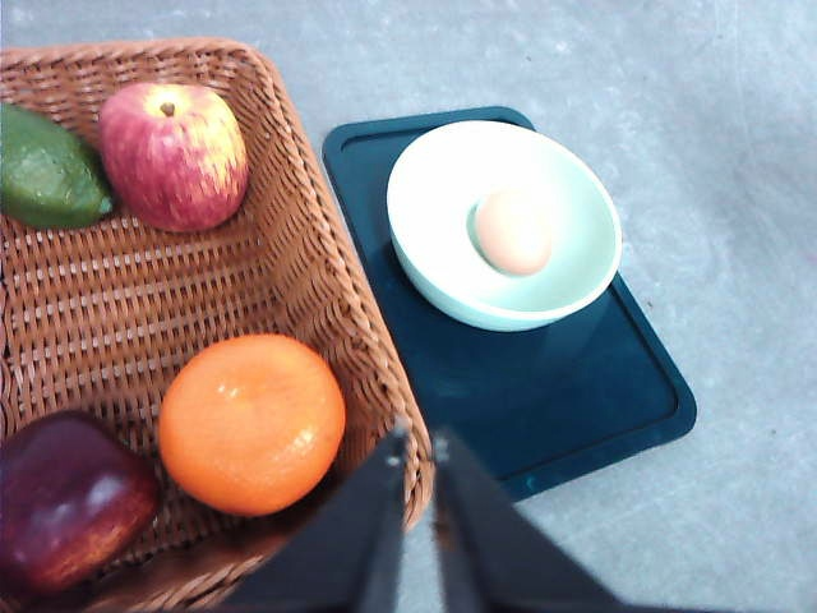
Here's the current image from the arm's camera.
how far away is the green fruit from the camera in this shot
284 mm, roughly.
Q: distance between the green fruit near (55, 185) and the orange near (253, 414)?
About 160 mm, straight-line.
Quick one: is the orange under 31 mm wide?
No
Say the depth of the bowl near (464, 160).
Looks like 374 mm.
